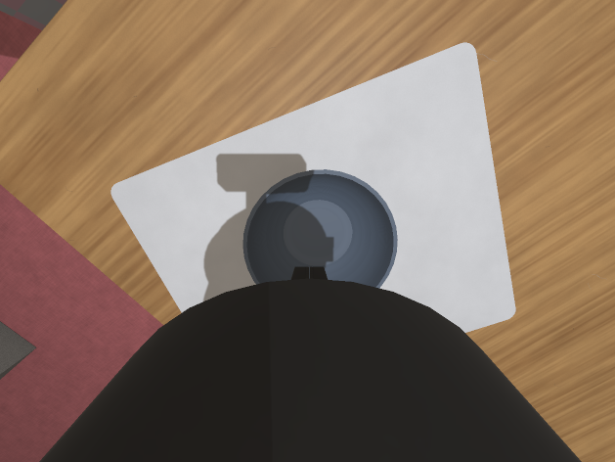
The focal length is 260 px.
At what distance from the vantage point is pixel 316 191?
213mm

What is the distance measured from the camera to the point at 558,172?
0.735ft

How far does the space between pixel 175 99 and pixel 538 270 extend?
1.186 feet

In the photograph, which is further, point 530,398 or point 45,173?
point 530,398

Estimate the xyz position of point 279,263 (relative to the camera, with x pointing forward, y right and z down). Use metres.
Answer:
(0.227, -0.025, 0.029)

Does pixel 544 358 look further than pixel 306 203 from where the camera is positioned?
Yes

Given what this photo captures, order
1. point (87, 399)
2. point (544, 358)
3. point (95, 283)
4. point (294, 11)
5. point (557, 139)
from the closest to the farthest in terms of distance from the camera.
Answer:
point (294, 11)
point (557, 139)
point (544, 358)
point (95, 283)
point (87, 399)

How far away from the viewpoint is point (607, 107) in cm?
20.9

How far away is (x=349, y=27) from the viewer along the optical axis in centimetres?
19.1

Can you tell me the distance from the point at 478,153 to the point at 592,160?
0.101 metres

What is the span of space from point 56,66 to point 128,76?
53 mm

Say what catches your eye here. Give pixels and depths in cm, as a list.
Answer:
- bowl (321, 230): 23.0 cm

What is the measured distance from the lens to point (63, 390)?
1190 millimetres

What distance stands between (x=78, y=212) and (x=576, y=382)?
54.6 centimetres

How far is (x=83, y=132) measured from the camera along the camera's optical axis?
20.9 centimetres

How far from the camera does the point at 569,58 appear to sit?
7.83 inches

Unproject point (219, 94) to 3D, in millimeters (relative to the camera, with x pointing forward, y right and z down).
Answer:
(203, -69, -107)

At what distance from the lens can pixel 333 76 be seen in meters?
0.200
